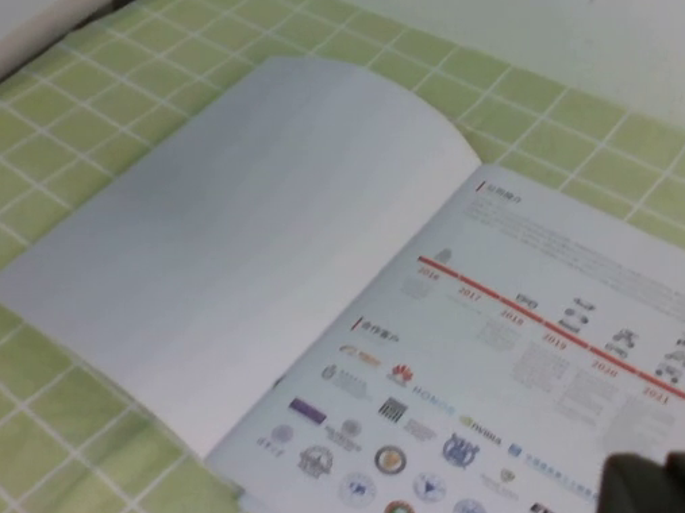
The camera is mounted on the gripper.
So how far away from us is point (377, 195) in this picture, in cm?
56.6 centimeters
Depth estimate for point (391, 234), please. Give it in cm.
54.2 centimeters
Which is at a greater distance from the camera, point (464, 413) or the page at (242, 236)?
the page at (242, 236)
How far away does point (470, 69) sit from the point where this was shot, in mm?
653 millimeters
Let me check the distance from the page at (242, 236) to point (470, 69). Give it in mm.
239 millimeters
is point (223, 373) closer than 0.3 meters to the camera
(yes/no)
no
